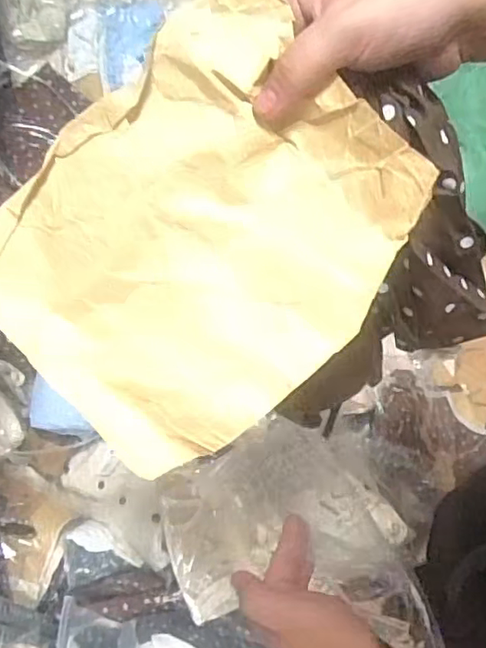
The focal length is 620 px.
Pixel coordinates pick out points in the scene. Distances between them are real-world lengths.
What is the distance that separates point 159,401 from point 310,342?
94mm

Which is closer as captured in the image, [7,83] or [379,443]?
[379,443]

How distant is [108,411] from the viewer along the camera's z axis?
0.360 m

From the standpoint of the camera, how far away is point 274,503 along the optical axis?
0.980m

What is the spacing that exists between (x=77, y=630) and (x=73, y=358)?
2.468ft

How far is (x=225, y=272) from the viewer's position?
1.101 ft

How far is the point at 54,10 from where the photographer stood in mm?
1300

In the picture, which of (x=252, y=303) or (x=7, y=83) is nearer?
(x=252, y=303)

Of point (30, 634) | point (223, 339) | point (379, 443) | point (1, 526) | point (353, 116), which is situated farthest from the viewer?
point (379, 443)

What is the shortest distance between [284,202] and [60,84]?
1116mm

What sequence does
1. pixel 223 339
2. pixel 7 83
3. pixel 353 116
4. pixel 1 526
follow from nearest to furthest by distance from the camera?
1. pixel 353 116
2. pixel 223 339
3. pixel 1 526
4. pixel 7 83

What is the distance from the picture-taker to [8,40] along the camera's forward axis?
1.288 m

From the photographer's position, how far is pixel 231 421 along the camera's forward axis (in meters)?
0.336

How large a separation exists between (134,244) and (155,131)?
60mm

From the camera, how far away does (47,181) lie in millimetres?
343

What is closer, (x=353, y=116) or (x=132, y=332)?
(x=353, y=116)

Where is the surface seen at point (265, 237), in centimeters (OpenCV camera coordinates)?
(1.2, -4.6, 33.2)

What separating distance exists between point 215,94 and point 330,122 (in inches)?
2.37

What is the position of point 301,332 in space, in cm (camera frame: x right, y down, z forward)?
(3.0, 0.5, 32.2)

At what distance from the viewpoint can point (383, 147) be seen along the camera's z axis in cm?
29.6

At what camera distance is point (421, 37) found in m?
0.298

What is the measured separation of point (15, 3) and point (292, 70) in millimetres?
1210

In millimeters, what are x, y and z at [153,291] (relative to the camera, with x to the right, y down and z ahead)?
(-50, -18, 348)
